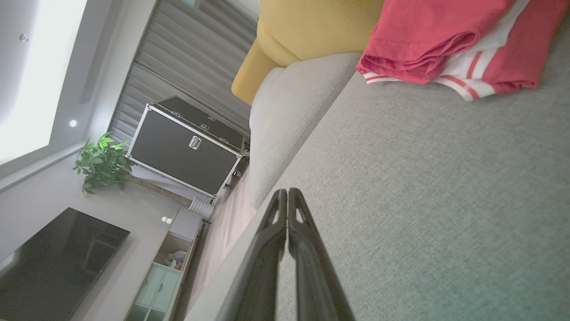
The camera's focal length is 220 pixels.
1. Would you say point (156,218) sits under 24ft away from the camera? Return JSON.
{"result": true}
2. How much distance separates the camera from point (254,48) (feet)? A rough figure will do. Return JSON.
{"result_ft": 8}
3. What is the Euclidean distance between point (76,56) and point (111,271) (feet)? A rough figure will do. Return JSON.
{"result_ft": 8}
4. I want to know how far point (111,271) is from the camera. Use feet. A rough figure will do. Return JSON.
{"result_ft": 7}
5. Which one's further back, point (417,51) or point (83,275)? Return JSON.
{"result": "point (83,275)"}
